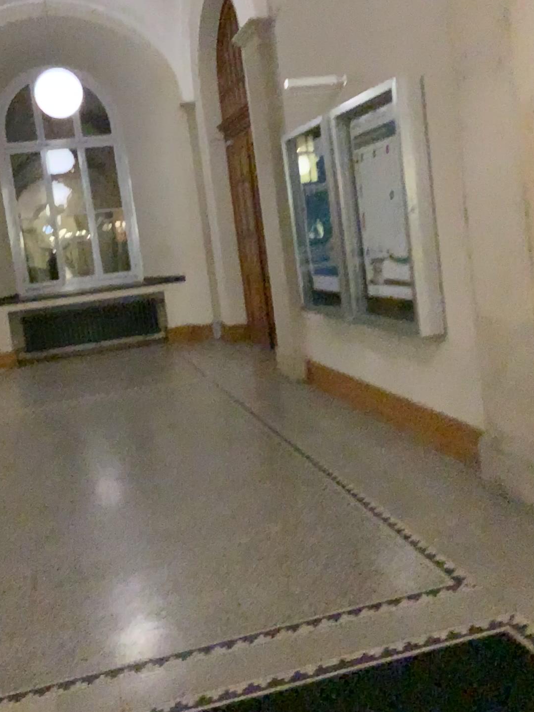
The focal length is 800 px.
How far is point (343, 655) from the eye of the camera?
2783 millimetres

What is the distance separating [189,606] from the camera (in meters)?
3.26

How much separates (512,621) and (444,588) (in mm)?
348

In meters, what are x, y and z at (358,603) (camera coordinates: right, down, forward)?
(0.35, 0.95, 3.14)

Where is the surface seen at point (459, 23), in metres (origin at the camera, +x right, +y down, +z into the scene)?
(0.90, -1.56, 3.66)

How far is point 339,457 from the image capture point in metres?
5.05

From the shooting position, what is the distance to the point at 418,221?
15.3 ft

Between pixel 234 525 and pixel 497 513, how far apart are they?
1286mm

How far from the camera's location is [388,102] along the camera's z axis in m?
4.63

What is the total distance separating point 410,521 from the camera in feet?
12.8

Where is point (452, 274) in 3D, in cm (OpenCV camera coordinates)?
(104, -46, 446)

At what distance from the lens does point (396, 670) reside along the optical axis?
2.66 meters

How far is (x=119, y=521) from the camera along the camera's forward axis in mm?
4350

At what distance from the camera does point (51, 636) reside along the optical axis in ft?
10.3

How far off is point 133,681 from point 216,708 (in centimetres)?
36
